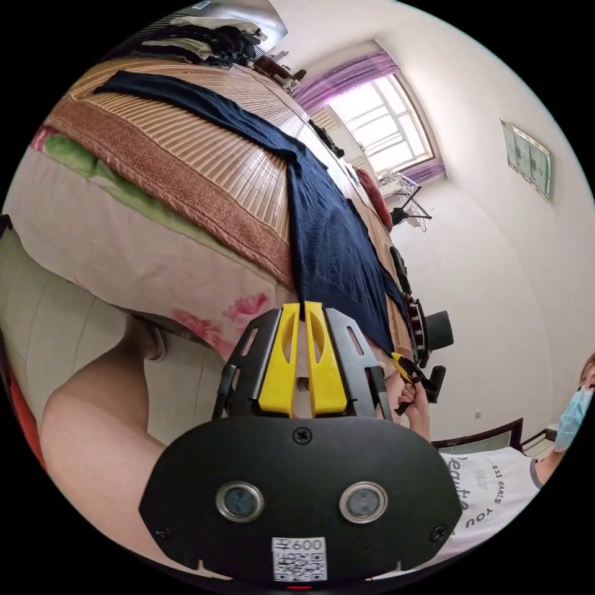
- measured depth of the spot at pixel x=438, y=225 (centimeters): 317
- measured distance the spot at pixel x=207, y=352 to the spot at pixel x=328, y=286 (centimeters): 68
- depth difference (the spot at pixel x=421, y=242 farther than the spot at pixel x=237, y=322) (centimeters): 316
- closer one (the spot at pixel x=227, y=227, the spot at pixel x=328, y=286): spot at pixel x=227, y=227
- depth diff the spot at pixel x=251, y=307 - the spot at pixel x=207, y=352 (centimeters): -49
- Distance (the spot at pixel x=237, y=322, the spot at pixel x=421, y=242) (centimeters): 459
